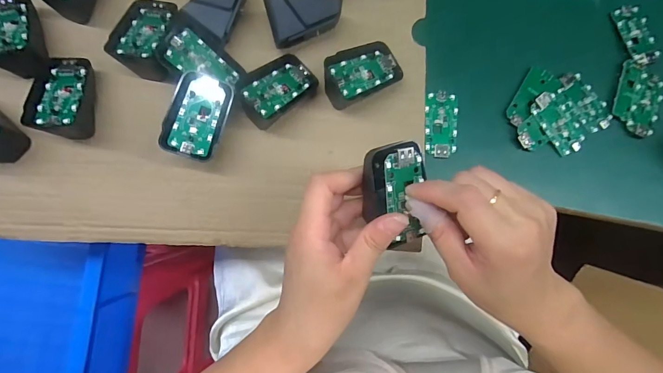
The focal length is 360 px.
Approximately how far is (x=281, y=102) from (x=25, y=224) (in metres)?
0.260

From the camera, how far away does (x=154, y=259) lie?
0.789m

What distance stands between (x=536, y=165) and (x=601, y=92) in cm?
10.1

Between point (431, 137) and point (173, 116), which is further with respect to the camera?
point (431, 137)

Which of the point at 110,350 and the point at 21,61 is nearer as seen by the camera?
the point at 21,61

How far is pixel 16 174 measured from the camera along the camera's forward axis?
333mm

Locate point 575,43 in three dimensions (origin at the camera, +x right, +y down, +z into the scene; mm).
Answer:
(242, -142, 361)

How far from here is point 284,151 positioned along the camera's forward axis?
1.114 feet

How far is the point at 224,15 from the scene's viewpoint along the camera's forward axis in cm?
31.6

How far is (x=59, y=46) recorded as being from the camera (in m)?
0.339

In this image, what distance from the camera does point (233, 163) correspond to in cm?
33.6

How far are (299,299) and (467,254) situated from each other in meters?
0.111

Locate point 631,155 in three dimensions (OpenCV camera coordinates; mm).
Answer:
(294, -31, 357)

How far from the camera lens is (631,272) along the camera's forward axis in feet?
1.922

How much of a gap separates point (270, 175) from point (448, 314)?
221mm

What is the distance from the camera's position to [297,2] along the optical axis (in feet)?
1.026

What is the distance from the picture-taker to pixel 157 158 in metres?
0.335

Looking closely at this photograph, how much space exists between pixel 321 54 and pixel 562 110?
237 millimetres

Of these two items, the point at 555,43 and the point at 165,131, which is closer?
the point at 165,131

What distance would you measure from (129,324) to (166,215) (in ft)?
1.045

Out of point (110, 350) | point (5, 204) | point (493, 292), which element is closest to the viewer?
point (493, 292)

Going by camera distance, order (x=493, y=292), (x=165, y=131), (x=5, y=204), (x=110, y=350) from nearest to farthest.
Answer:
(x=493, y=292)
(x=165, y=131)
(x=5, y=204)
(x=110, y=350)

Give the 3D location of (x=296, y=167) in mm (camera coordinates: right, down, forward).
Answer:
(-33, -18, 341)
